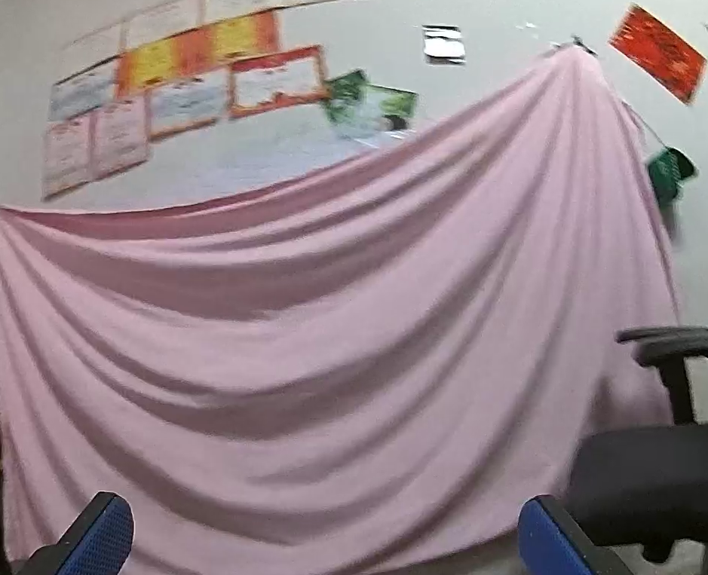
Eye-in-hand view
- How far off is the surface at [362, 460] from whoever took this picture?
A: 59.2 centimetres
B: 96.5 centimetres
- B
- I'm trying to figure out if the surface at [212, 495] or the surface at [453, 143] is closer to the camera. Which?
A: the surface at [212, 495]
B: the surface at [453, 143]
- A
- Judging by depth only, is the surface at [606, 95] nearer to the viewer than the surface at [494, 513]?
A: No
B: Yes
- A
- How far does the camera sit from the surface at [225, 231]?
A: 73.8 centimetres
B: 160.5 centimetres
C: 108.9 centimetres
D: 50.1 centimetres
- C
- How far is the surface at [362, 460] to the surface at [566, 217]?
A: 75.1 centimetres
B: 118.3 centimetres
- A
